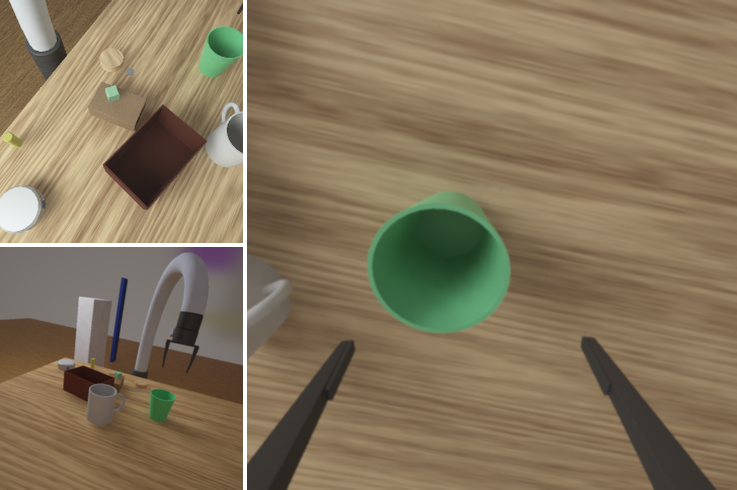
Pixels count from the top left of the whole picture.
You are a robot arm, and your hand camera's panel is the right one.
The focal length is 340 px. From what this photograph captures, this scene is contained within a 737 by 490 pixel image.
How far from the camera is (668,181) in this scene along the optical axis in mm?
284

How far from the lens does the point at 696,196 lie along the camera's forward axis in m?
0.289

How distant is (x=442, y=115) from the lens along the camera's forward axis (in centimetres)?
25.8

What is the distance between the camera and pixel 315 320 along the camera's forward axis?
0.320 m

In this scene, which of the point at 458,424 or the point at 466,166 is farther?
the point at 458,424

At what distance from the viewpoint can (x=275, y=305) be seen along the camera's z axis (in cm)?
23.8

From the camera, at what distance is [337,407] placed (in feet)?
1.181

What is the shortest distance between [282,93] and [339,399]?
0.302 meters

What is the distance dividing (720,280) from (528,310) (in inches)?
6.84

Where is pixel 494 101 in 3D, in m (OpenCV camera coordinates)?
(0.002, -0.108, 0.256)

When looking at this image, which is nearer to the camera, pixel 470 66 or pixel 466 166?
pixel 470 66

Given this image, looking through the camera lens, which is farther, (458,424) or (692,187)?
(458,424)

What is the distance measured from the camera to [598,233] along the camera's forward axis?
29.8cm

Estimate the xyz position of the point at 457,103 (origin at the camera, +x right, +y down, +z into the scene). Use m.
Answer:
(-0.026, -0.107, 0.255)

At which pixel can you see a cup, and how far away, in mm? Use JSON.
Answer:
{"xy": [439, 264], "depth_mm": 283}

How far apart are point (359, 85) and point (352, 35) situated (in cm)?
3.2

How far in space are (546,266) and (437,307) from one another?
115mm

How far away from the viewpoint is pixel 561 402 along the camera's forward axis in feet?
1.202
